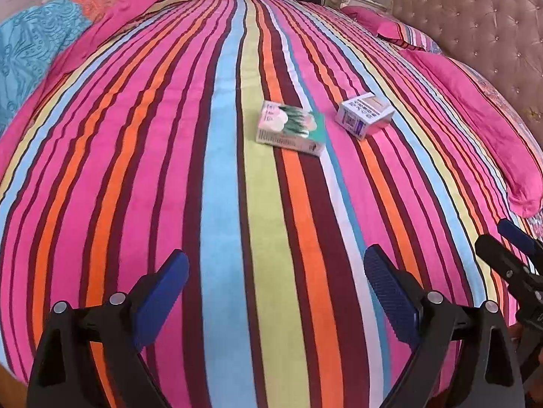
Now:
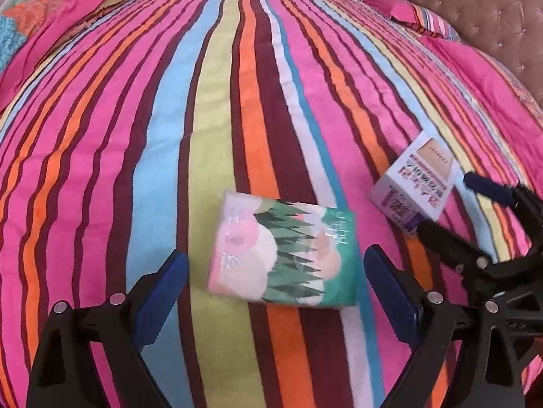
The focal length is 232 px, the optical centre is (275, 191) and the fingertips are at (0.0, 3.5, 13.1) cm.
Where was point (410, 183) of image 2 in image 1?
[355, 108]
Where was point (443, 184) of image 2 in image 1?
[377, 112]
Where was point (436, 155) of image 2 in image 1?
[375, 102]
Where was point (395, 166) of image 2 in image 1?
[347, 101]
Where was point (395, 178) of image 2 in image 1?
[347, 106]
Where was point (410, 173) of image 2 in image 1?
[356, 105]
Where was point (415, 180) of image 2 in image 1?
[358, 107]
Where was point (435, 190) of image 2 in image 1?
[371, 113]
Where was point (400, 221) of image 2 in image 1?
[352, 129]
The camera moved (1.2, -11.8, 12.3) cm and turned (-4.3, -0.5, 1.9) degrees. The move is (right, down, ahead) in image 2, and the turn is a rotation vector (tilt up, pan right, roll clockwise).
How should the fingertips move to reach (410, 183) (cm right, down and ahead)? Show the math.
In image 1: (355, 108)
Lens distortion: too large to triangulate
Estimated depth ≈ 12.7 cm
Right of the camera ≈ 8.4 cm
Down from the camera ≈ -0.5 cm
From the fingertips = (right, down, depth) - fingertips = (8.4, -0.5, 12.7) - (0.0, 3.5, 13.1) = (8.4, -4.0, -0.4) cm
Would the fingertips close on that exact spot? no
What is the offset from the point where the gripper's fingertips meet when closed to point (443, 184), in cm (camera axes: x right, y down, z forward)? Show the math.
In image 1: (377, 112)
Lens distortion: too large to triangulate
Estimated depth ≈ 13.1 cm
Right of the camera ≈ 11.8 cm
Down from the camera ≈ -0.5 cm
From the fingertips = (right, down, depth) - fingertips = (11.8, -0.5, 13.1) - (0.0, 3.5, 13.1) = (11.8, -4.0, 0.0) cm
Would the fingertips close on that exact spot? no
